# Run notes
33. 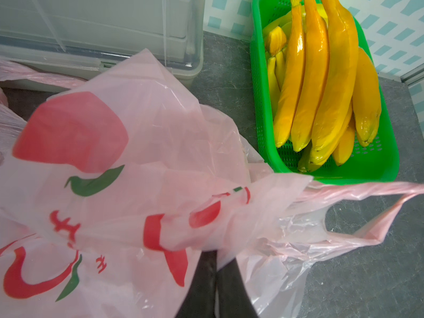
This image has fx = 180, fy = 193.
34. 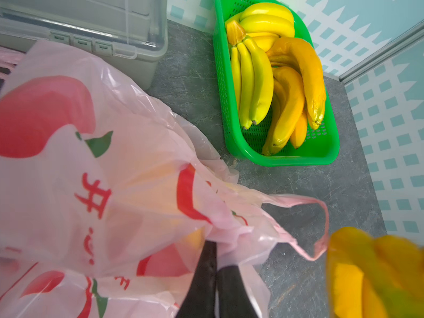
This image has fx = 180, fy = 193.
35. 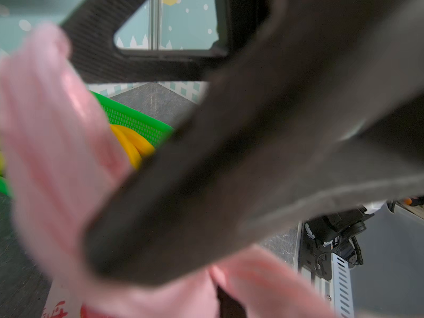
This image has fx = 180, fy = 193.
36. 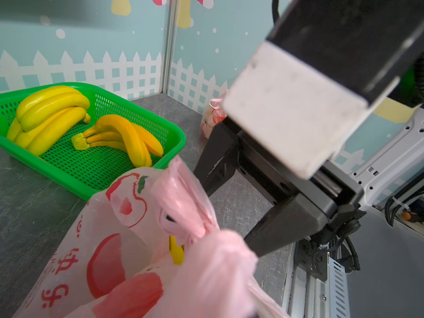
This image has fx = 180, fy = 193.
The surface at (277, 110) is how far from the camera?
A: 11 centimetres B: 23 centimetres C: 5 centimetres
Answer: C
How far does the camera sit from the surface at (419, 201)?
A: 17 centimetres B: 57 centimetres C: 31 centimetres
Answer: B
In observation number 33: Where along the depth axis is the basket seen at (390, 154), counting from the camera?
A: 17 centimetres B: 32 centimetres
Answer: B
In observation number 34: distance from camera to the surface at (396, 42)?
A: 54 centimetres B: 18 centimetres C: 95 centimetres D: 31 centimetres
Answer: A
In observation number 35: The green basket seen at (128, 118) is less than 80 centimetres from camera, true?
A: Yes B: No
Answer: A
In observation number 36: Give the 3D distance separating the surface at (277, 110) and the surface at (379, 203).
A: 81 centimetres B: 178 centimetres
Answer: A
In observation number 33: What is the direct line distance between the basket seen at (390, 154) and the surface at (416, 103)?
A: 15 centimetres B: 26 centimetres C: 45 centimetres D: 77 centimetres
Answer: C
